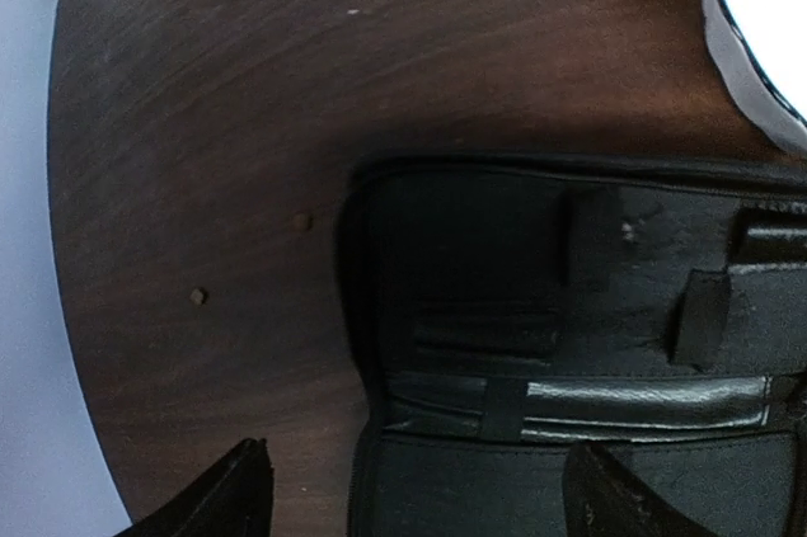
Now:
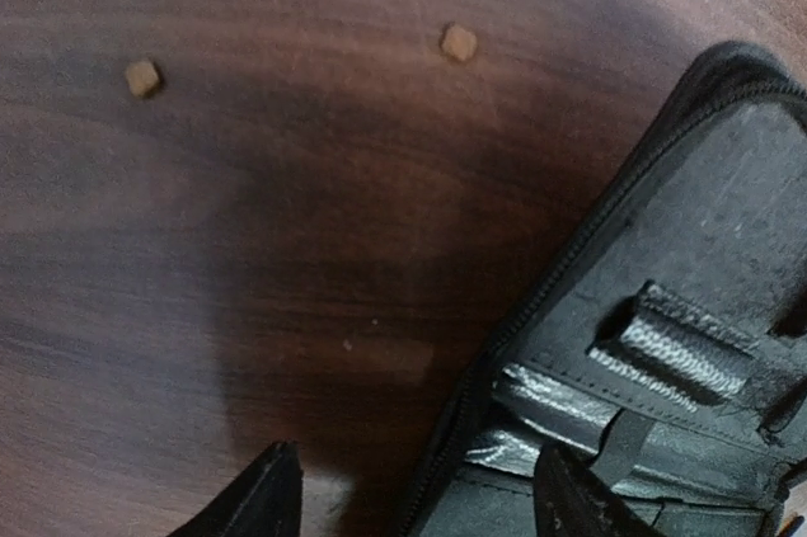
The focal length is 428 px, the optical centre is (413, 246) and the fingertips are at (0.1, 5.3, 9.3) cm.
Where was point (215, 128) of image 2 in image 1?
[234, 305]
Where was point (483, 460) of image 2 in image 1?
[398, 428]
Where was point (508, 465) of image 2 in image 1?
[417, 429]
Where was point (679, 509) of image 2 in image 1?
[622, 448]
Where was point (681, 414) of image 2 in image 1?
[540, 370]
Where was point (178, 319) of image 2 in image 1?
[248, 392]
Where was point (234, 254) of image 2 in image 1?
[258, 355]
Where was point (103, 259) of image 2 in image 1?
[212, 376]
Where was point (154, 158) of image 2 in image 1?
[216, 327]
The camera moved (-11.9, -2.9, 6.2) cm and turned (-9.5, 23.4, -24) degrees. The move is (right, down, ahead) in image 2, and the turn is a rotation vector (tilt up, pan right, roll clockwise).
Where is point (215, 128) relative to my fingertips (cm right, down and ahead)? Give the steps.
In image 1: (234, 305)
Lens distortion: too large to triangulate
Depth ≈ 8.8 cm
Right of the camera ≈ -4.5 cm
Down from the camera ≈ -2.7 cm
Offset = (right, down, depth) - fingertips = (-4.5, -2.7, 8.8) - (0.1, 5.3, 9.3) = (-4.6, -8.0, -0.5) cm
Is that point where the fingertips would close? no
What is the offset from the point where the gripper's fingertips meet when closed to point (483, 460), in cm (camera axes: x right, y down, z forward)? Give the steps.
In image 1: (398, 428)
Lens distortion: large, but it has little effect on this depth
Corrected for the turn = (398, 428) rotated by (9.5, -23.4, 24) degrees = (153, 307)
Disparity in x = 153 - 483 = -330 px
Pixels from centre = 153 - 413 = -260 px
Depth = (focal length × move right - pixels from centre × move ahead) / disparity = (428 × (-11.9) - (-260) × 6.2) / (-330) = (-5093.2 - (-1612)) / (-330) = -3481.2 / (-330) = 10.5 cm
Right of the camera ≈ 1.9 cm
Down from the camera ≈ 5.8 cm
Offset = (right, down, depth) - fingertips = (1.9, 5.8, 10.5) - (0.1, 5.3, 9.3) = (1.8, 0.5, 1.2) cm
Is that point where the fingertips would close? maybe
